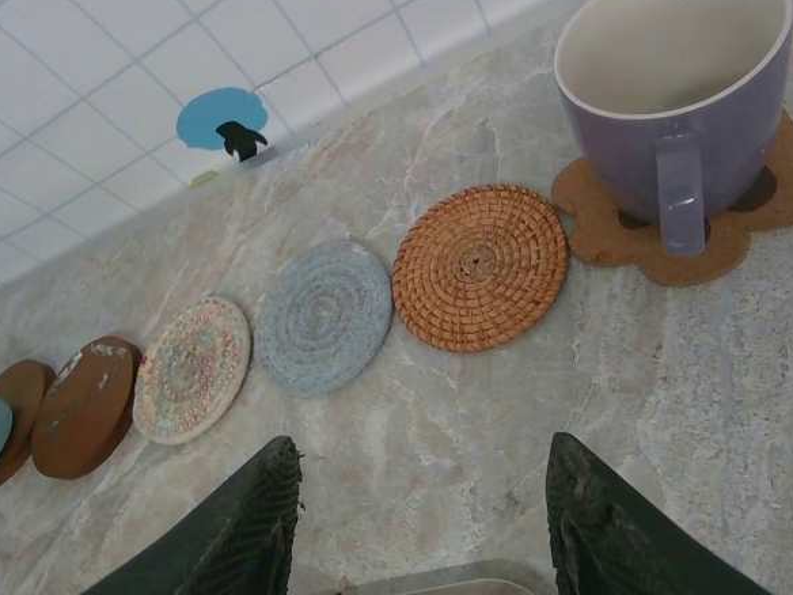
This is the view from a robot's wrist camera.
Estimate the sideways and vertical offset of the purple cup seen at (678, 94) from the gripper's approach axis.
Right: 14 cm, up: 3 cm.
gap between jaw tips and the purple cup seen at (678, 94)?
26 cm.
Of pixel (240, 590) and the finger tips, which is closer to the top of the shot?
The finger tips.
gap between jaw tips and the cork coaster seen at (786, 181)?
24 cm.
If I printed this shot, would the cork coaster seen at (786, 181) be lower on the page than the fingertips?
No.
